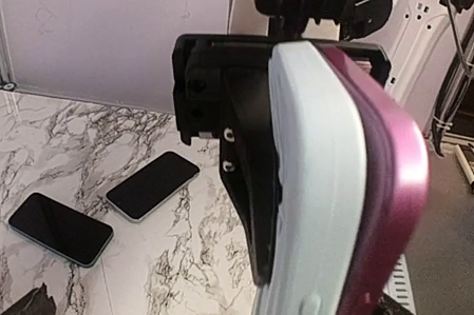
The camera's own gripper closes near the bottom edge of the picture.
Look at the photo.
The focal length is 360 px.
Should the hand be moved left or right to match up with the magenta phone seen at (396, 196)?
Right, judging by the image.

